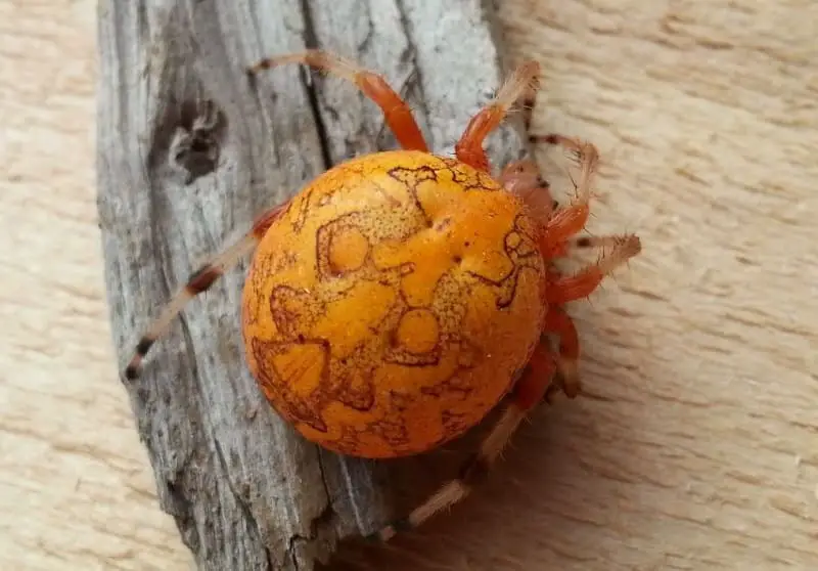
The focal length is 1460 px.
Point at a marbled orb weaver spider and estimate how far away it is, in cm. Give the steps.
Pixel: (411, 288)
Opposite edges: (129, 378), (595, 161)
Size in pixels = sqrt((595 - 129)^2 + (378 - 161)^2) = 514 px
Real size ≈ 2.6 cm
Depth = focal length * real size / size in pixels = 1460 * 2.6 / 514 = 7.4 cm
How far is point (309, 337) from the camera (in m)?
0.072
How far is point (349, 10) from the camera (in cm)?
8.8
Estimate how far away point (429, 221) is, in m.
0.073
